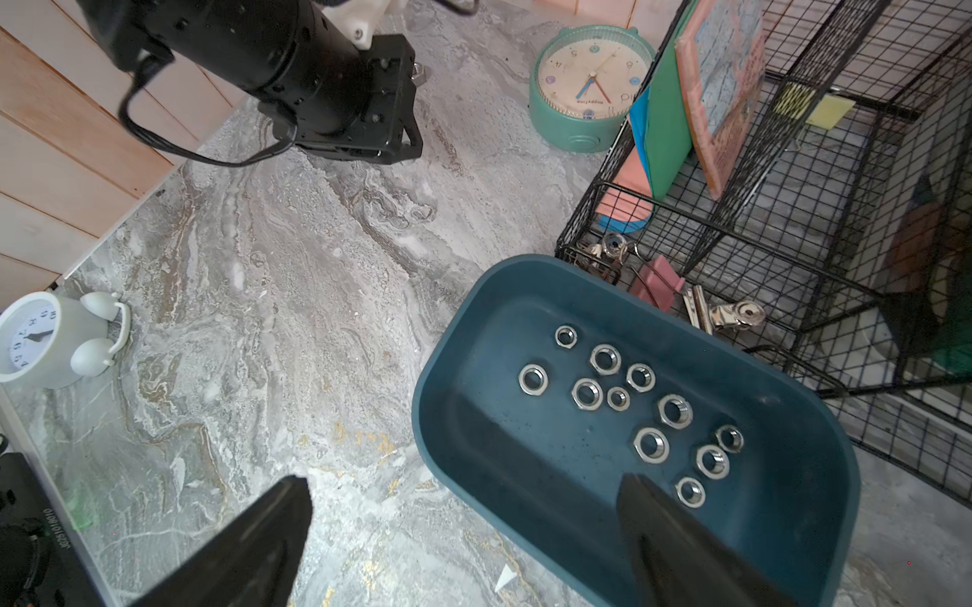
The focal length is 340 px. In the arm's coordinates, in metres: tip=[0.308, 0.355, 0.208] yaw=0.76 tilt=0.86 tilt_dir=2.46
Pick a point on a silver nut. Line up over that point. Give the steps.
Silver nut: pixel (605, 350)
Where the gripper would land: (504, 464)
Offset right in the picture: about 0.088 m
Offset up in the picture: about 0.083 m
Picture right, in the arm's axes = (cos(yaw), sin(yaw)) = (cos(0.76), sin(0.76)) = (0.725, 0.689)
Picture up, in the arm's axes = (-sin(yaw), cos(yaw)) = (-0.689, 0.725)
Move = offset right * picture right + offset up * picture up = 0.088 * (0.725, 0.689) + 0.083 * (-0.689, 0.725) = (0.007, 0.121) m
New position = tip + move = (0.308, 0.355) + (0.007, 0.121) = (0.315, 0.476) m
Distance to move = sqrt(0.007^2 + 0.121^2) = 0.121 m
Lined up already (within 0.02 m)? 0.121 >= 0.02, so no
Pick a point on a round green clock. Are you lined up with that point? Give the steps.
Round green clock: pixel (589, 74)
Where the gripper would land: (504, 464)
Offset right in the picture: about 0.101 m
Offset up in the picture: about 0.343 m
Picture right, in the arm's axes = (cos(yaw), sin(yaw)) = (cos(0.76), sin(0.76)) = (0.725, 0.689)
Picture up, in the arm's axes = (-sin(yaw), cos(yaw)) = (-0.689, 0.725)
Move = offset right * picture right + offset up * picture up = 0.101 * (0.725, 0.689) + 0.343 * (-0.689, 0.725) = (-0.163, 0.318) m
New position = tip + move = (0.308, 0.355) + (-0.163, 0.318) = (0.145, 0.673) m
Distance to move = sqrt((-0.163)^2 + 0.318^2) = 0.357 m
Lined up (within 0.02 m)? 0.357 >= 0.02, so no
